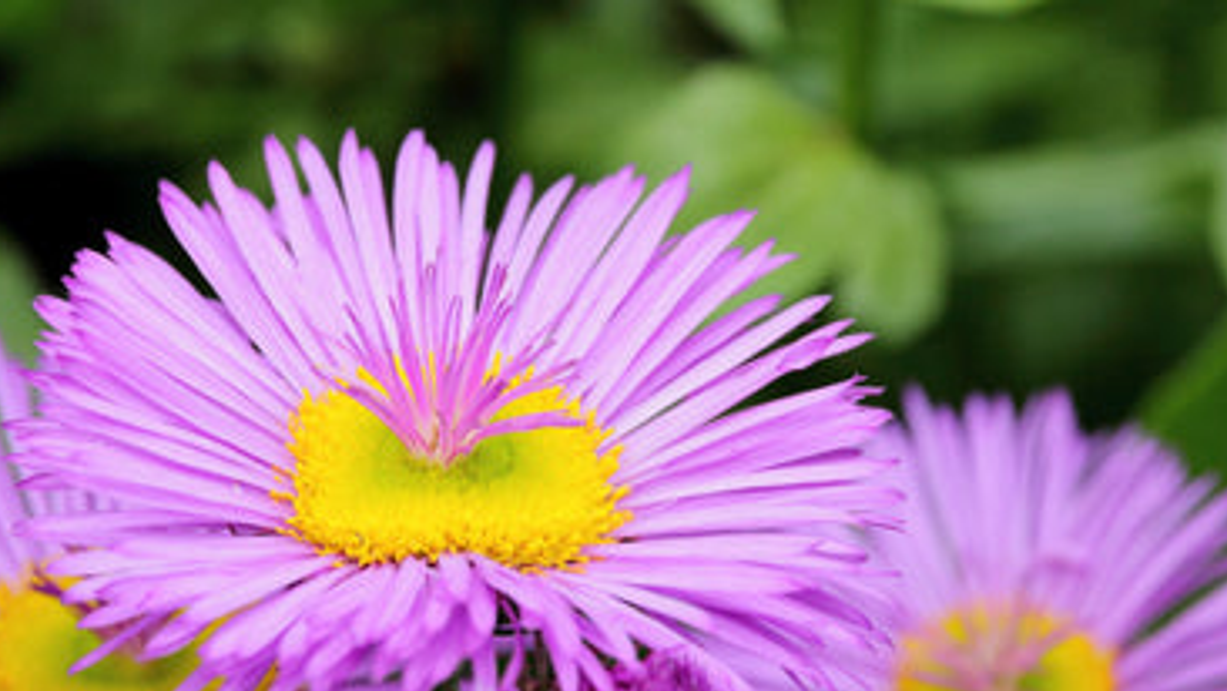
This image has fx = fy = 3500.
Prompt: Determine the distance from the blurred green leaf located at (x=802, y=192) to the bright yellow disc located at (x=457, y=494).
(1) 8.8 cm (2) 4.9 cm
Response: 1

Prompt: Of the two, the blurred green leaf located at (x=802, y=192) and the purple flower located at (x=447, y=437), which is closest to the camera?
(1) the blurred green leaf (2) the purple flower
Response: 2

Prompt: Next: overall length of the bright yellow disc located at (x=457, y=494).
Response: 1.6 cm.

Prompt: the depth at the bright yellow disc located at (x=457, y=494)?
(1) 17.6 cm (2) 33.5 cm
Response: 1

